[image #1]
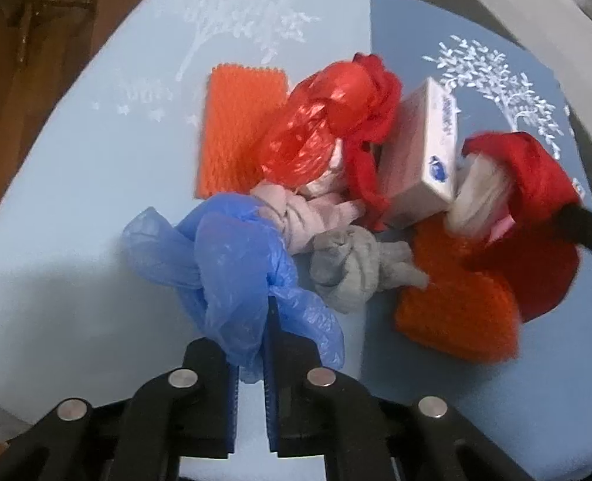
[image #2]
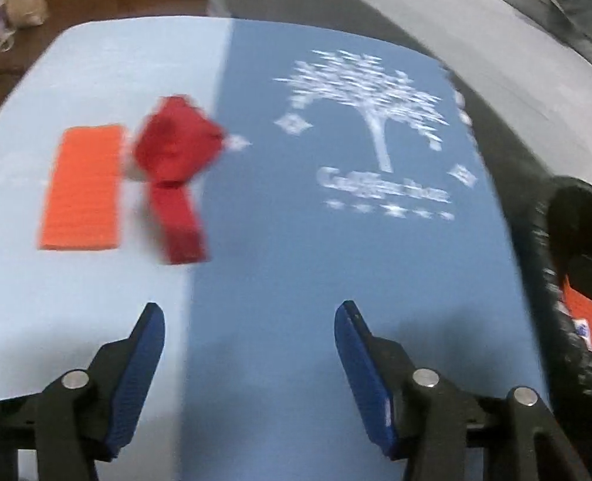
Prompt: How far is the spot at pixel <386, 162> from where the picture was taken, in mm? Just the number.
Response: 342

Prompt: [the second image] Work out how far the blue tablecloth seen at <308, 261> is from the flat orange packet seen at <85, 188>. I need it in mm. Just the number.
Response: 189

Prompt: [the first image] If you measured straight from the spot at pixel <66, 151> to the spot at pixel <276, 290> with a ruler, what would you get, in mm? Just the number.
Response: 217

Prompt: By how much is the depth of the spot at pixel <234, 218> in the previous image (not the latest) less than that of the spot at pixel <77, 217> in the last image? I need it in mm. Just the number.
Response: 105

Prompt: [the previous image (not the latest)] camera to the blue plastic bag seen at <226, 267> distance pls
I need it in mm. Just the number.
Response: 117

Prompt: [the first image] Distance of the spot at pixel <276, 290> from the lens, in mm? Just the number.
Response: 131

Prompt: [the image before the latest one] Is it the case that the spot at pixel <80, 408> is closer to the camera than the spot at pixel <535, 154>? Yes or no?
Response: Yes.

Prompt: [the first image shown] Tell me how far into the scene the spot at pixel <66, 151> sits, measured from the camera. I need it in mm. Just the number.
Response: 233

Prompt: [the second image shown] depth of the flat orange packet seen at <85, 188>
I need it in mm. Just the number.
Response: 254

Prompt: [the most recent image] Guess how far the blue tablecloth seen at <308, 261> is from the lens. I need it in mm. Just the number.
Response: 271

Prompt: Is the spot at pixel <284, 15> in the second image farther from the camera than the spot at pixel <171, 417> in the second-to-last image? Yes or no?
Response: Yes.

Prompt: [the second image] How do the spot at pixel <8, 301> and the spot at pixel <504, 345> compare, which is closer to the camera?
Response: spot at pixel <8, 301>

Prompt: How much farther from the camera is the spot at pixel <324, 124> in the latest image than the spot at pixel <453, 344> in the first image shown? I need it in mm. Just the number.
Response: 147

